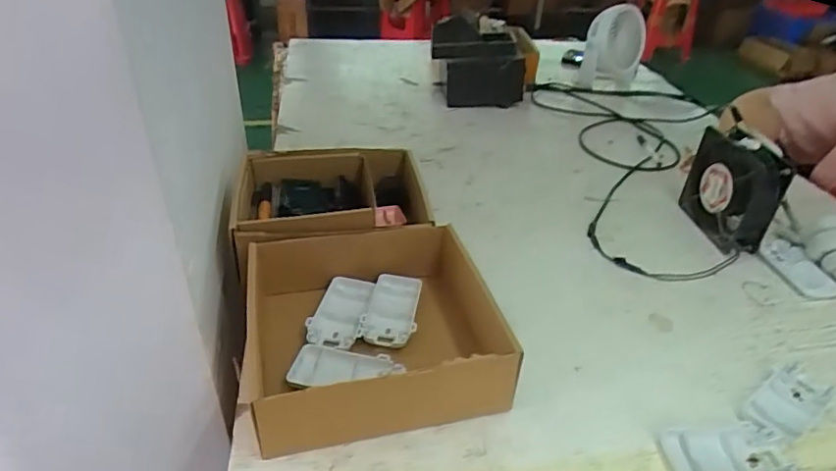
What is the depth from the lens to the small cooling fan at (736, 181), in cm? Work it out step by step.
Opposite edges: (756, 138), (707, 237)
Physical size across the view ≈ 13.9 cm
Size in pixels = √((756 − 707)² + (237 − 138)²) = 110 px
Focal length ≈ 550 px
Depth = focal length × physical size ÷ size in pixels = 550 × 13.9 ÷ 110 = 69.5 cm
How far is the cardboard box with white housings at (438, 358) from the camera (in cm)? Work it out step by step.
Opposite edges: (245, 351), (522, 351)
Physical size across the view ≈ 25.3 cm
Size in pixels = 522 − 245 = 277 px
Depth = focal length × physical size ÷ size in pixels = 550 × 25.3 ÷ 277 = 50.2 cm
